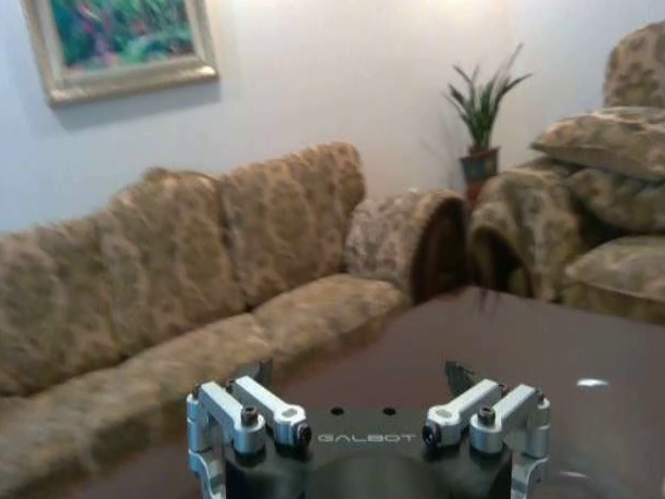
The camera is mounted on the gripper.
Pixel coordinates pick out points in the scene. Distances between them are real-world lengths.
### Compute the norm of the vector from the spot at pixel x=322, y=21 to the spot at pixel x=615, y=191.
1.65m

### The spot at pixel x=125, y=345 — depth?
1.48m

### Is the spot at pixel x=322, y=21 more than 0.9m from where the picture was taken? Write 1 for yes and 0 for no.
1

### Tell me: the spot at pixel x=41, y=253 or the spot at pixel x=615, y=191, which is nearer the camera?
the spot at pixel x=615, y=191

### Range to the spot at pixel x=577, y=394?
0.45m

